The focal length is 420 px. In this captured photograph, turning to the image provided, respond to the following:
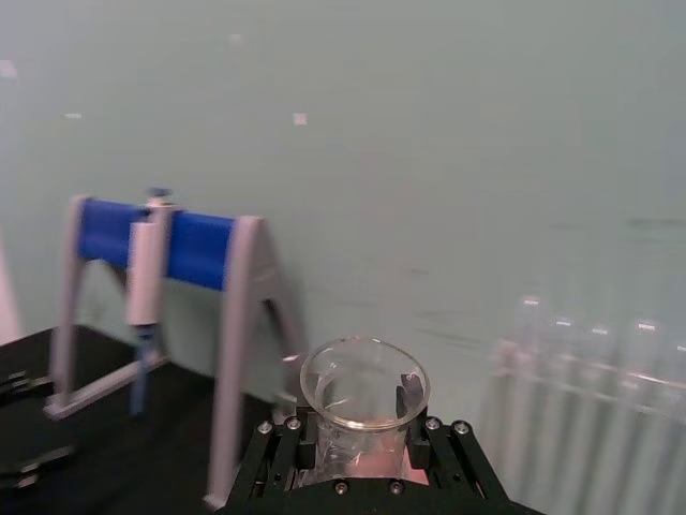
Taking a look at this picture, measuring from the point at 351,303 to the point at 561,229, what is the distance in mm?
218

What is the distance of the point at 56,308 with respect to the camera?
0.84 metres

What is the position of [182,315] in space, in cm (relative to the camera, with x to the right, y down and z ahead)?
(-23.5, 8.6, 62.7)

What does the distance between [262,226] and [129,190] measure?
0.34 meters

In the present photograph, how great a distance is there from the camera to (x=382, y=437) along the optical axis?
0.14 meters

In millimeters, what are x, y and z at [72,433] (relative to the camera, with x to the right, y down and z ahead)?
(-322, 211, 502)

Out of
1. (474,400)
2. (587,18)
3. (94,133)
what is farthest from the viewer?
(94,133)

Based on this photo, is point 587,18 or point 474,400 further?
point 474,400

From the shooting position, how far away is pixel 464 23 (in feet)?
1.07

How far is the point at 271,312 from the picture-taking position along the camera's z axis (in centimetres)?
43.3

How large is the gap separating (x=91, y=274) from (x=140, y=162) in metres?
0.28

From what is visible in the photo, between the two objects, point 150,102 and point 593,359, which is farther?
point 150,102

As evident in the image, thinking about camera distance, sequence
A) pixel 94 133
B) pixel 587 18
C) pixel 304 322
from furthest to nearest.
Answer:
pixel 94 133 → pixel 304 322 → pixel 587 18

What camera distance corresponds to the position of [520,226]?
0.34m

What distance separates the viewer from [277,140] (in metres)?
0.45

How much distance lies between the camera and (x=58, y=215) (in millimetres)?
742

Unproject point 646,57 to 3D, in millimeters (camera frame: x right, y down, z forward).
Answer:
(202, -132, 275)

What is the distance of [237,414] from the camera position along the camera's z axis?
391mm

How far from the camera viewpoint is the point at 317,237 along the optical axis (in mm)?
457

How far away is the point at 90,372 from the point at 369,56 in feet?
1.96

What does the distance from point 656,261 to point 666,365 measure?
8.0 cm

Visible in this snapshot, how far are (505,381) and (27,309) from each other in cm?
100.1

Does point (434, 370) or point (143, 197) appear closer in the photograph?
point (434, 370)
